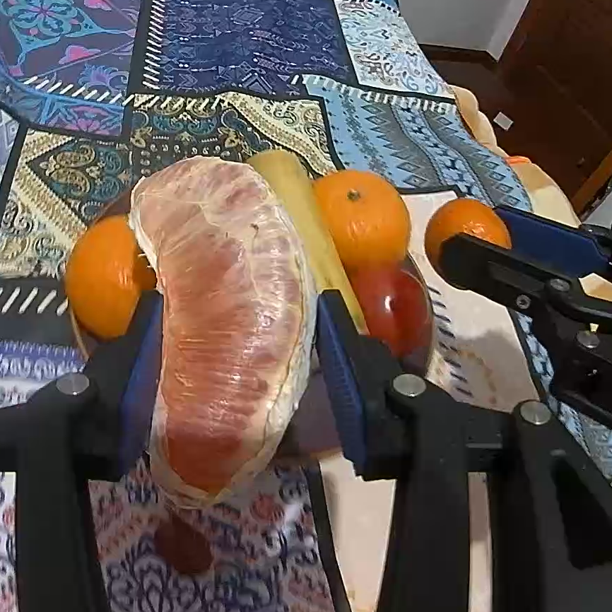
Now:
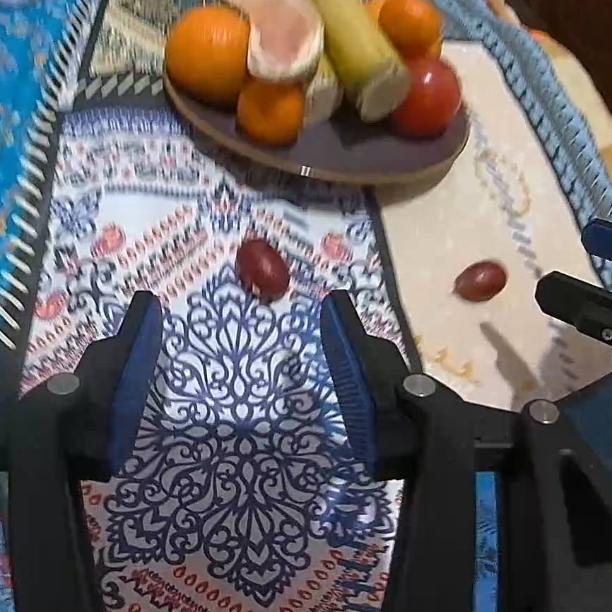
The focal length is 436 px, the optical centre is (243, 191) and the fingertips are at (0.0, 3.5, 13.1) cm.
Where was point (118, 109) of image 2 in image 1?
[20, 345]
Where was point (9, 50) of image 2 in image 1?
out of view
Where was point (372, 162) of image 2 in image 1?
[309, 426]
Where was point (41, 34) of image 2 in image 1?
out of view
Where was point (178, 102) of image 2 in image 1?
[82, 352]
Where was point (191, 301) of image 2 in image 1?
[110, 572]
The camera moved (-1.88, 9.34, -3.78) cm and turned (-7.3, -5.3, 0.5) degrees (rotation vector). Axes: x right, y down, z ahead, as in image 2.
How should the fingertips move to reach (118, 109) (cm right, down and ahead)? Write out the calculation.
Match in image 1: (20, 345)
Lens distortion: too large to triangulate
Depth ≈ 23.4 cm
Right of the camera ≈ -7.0 cm
Down from the camera ≈ -4.5 cm
From the fingertips = (right, down, depth) − fingertips = (-7.0, -4.5, 23.4) − (0.0, 3.5, 13.1) = (-7.0, -8.0, 10.3) cm
Is that point where the fingertips would close? no
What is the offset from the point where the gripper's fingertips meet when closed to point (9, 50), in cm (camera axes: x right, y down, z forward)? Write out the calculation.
Match in image 1: out of view, so can't triangulate
Depth ≈ 25.3 cm
Right of the camera ≈ -15.8 cm
Down from the camera ≈ -9.5 cm
From the fingertips = (right, down, depth) − fingertips = (-15.8, -9.5, 25.3) − (0.0, 3.5, 13.1) = (-15.8, -13.0, 12.2) cm
Is that point where the fingertips would close? no
